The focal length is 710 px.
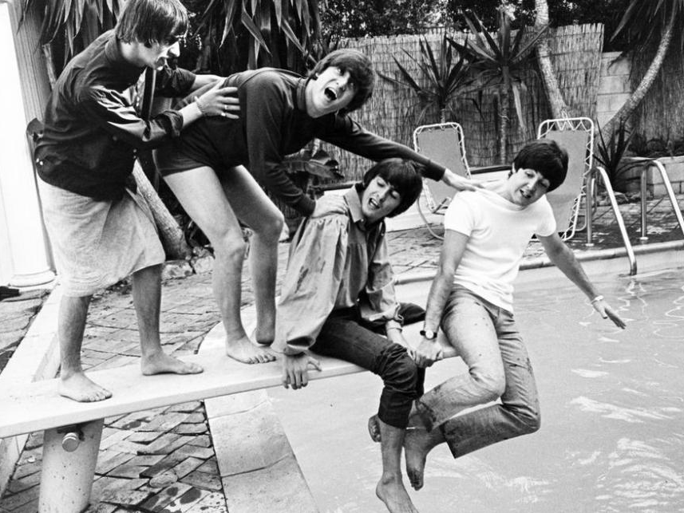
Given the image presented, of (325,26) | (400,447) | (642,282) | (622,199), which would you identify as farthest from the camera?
(325,26)

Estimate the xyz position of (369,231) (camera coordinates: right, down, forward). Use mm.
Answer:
(102, -91, 2597)

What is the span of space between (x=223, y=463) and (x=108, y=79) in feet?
4.83

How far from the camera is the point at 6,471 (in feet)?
9.00

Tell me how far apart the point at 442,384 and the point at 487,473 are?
69 cm

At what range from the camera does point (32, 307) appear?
4824mm

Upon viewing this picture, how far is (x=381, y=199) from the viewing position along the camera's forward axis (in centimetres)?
248

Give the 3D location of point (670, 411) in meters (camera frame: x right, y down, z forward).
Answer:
(1.58, 0.74, 3.42)

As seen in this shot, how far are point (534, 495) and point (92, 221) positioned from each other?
77.8 inches

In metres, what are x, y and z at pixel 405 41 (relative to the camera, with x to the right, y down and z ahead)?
(0.77, -2.64, 8.69)

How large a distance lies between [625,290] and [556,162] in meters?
2.80

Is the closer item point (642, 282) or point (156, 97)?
point (156, 97)

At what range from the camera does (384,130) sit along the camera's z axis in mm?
8817

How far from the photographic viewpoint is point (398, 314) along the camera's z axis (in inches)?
110

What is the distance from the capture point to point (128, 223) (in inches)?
103

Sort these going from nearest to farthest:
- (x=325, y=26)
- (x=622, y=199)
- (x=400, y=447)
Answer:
1. (x=400, y=447)
2. (x=622, y=199)
3. (x=325, y=26)

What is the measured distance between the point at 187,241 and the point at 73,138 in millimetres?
4032

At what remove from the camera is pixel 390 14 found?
10.5m

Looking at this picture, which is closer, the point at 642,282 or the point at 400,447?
the point at 400,447

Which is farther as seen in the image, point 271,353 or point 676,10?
point 676,10

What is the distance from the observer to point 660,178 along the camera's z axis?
329 inches

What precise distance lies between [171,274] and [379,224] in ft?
11.8

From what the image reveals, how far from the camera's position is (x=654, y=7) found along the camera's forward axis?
8810 mm
